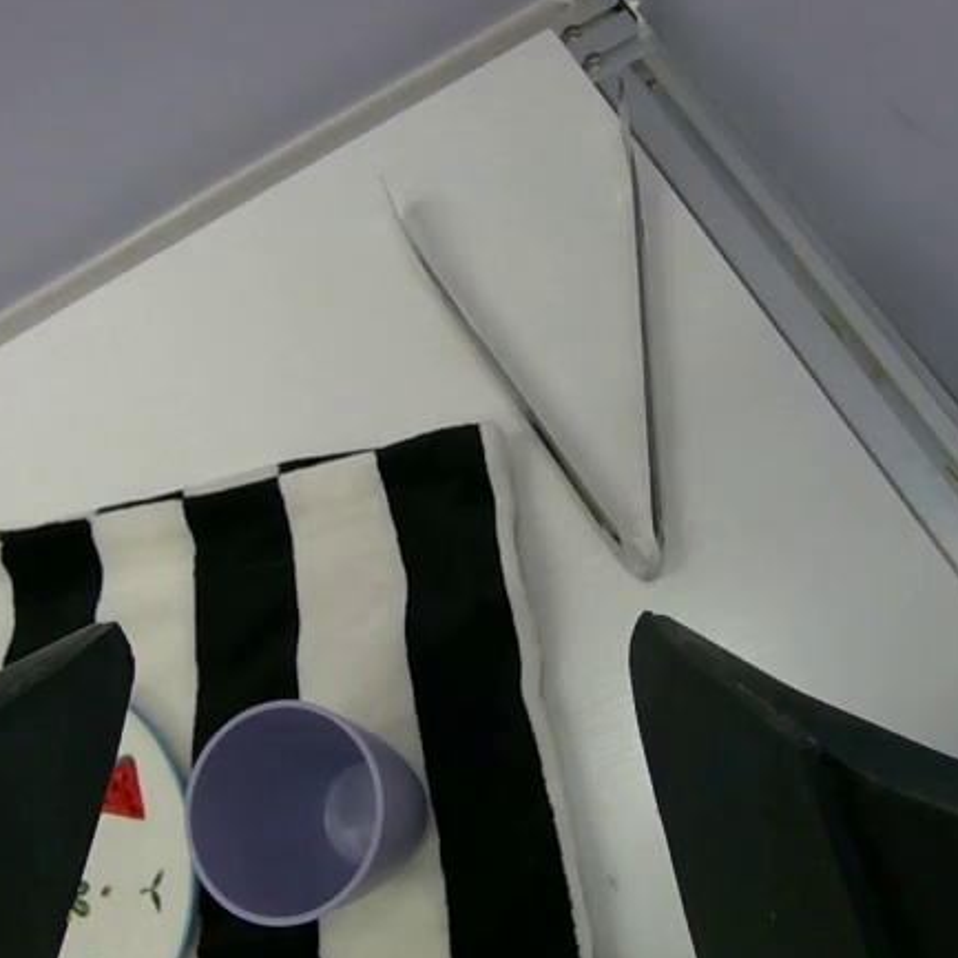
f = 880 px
Question: How far must the end effector move forward until its tips are level with the white plate at pixel [140, 875]?
Answer: 0.061 m

Question: find the forward offset of the lilac cup at pixel [304, 813] from the fingertips along the tool axis
Answer: 0.072 m

Question: how far is the white plate at pixel [140, 875] off the gripper centerline, left or right?
Answer: 0.125 m to the left

